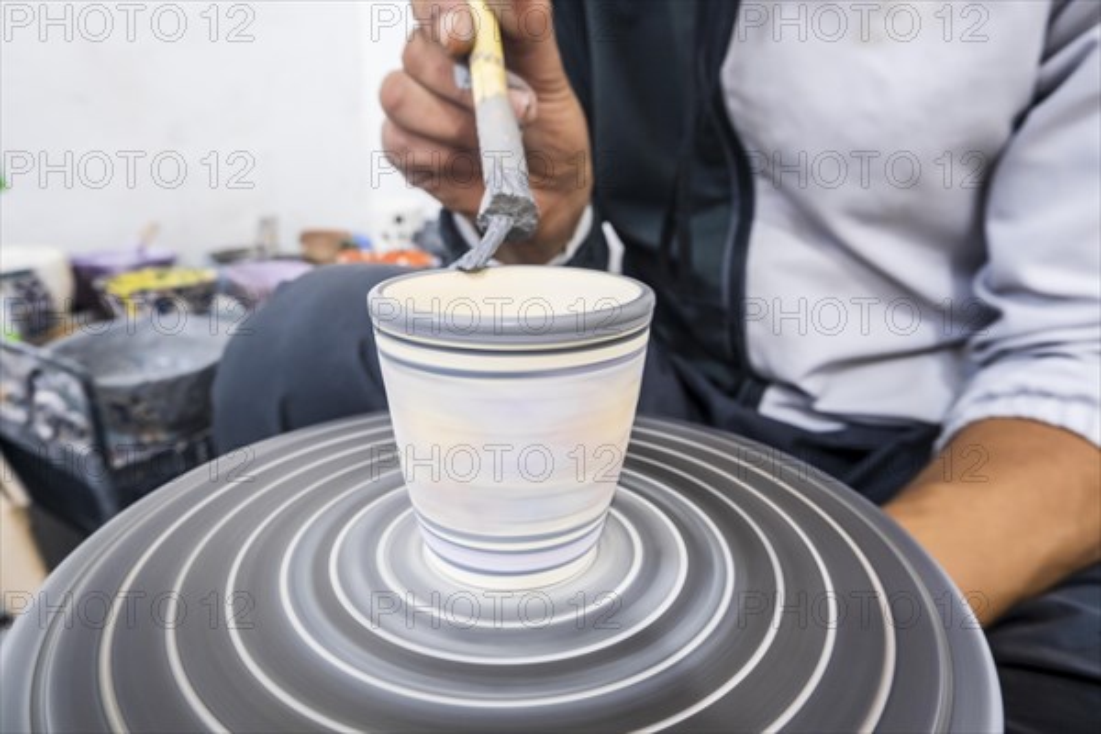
**So how far away from us is the rim of ceramic pot in this picture? No need to be exact.**
approximately 26cm

**What distance separates the ceramic cup from the camera? No need to be exact.**
approximately 27cm

**Is the spot at pixel x=255, y=533 further back in the scene than the spot at pixel x=1083, y=417? Return a boolean.**
false

**Find the distance between the spot at pixel x=925, y=577 and the camera. No need to be exact.**
approximately 29cm

**What distance is there between the rim of ceramic pot seen at x=518, y=325 and the ceramic cup seen at x=512, y=410? No need to be exact.**
approximately 3cm

**What distance is the spot at pixel x=441, y=448 from the camera at? No need to be exact.**
approximately 28cm

**What distance separates the spot at pixel x=441, y=448 from the spot at pixel x=925, y=577? No need to be exact.**
approximately 17cm

**Determine the distance from the spot at pixel x=255, y=533 to the spot at pixel x=1083, y=417. No need to be exact.**
approximately 36cm

